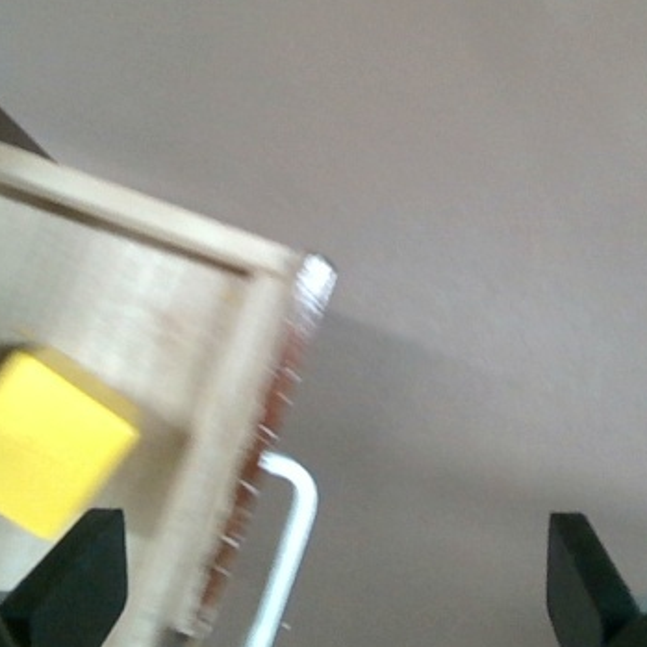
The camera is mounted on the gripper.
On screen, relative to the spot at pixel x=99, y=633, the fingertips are higher.
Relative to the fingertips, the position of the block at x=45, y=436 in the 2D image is higher.
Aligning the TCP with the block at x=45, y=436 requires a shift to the left.
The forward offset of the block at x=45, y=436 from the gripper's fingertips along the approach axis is 9 cm.
